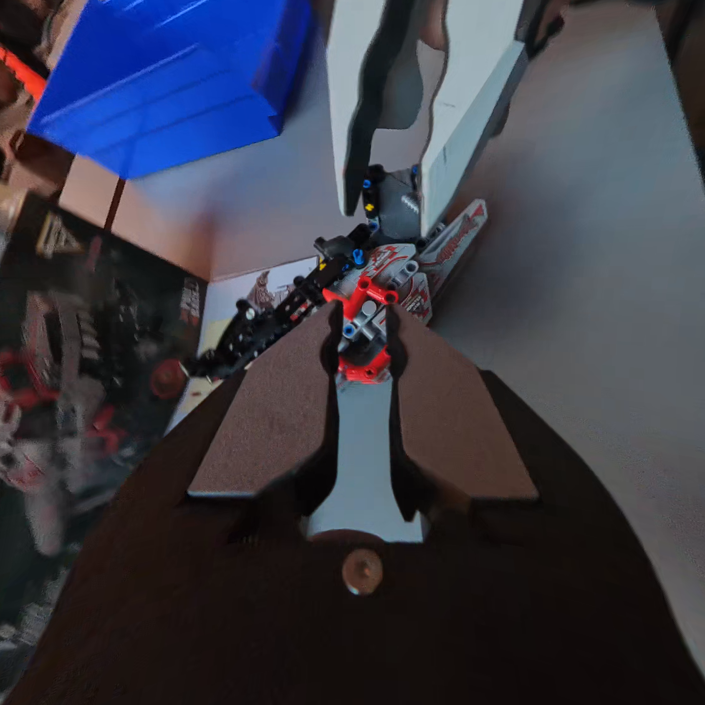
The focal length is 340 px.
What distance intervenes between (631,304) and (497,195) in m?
0.110

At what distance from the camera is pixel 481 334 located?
8.17 inches

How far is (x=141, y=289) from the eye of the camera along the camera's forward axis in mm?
273

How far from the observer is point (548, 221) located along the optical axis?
204 millimetres

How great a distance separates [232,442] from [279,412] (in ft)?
0.040

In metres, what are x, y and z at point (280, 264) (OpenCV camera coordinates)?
(-0.064, -0.081, 0.301)

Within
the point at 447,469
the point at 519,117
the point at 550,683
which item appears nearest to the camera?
the point at 550,683

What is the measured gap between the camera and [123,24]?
1.443 feet

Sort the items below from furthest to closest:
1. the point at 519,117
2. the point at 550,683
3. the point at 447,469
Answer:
1. the point at 519,117
2. the point at 447,469
3. the point at 550,683

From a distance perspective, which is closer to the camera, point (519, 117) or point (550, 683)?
point (550, 683)

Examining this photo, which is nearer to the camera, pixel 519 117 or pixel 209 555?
pixel 209 555

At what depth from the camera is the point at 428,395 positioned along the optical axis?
86 mm

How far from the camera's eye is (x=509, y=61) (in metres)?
0.098

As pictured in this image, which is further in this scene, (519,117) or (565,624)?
(519,117)

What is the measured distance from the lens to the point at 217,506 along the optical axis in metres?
0.065

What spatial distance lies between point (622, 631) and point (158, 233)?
474mm

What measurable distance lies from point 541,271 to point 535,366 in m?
0.060

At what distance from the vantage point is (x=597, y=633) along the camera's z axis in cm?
4.5

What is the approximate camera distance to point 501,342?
20.1 cm

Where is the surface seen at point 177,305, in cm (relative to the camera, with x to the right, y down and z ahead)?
(-15.3, -4.3, 30.2)

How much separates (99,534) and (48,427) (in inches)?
8.28

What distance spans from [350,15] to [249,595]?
0.587 feet

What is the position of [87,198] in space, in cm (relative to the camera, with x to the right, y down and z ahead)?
(-39.0, -23.2, 50.4)
